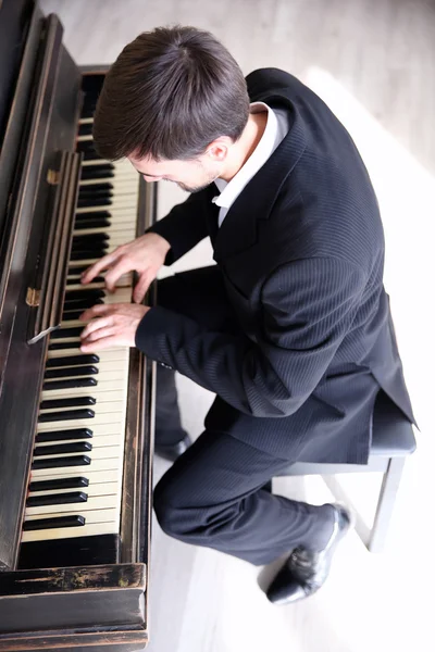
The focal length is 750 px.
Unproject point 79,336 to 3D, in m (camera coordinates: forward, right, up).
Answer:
(1.55, -0.29, -0.02)

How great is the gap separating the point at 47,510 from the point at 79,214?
0.78 meters

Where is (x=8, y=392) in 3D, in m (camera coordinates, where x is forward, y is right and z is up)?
(1.31, -0.37, -0.12)

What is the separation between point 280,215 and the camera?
128cm

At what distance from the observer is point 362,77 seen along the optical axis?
3.25m

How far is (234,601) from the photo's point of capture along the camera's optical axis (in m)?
1.93

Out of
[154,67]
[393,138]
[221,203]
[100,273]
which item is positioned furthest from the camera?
[393,138]

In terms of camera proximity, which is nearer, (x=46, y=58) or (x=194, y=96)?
(x=194, y=96)

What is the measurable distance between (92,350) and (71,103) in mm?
747

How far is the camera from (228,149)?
1288 millimetres

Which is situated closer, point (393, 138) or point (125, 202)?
point (125, 202)

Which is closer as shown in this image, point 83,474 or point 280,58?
point 83,474

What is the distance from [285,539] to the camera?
5.72ft

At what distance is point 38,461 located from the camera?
1.34 m

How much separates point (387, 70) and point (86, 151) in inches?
74.3

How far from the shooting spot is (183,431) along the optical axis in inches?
85.4

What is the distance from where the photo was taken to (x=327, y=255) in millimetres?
1207

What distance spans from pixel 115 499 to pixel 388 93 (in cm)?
244

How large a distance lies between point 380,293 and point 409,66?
2.15m

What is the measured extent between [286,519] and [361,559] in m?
0.40

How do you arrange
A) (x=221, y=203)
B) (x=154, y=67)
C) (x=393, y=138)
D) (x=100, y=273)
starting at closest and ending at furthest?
(x=154, y=67), (x=221, y=203), (x=100, y=273), (x=393, y=138)

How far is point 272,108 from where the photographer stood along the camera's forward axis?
4.70 feet

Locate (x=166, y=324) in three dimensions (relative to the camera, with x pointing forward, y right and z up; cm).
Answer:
(152, -10, 0)
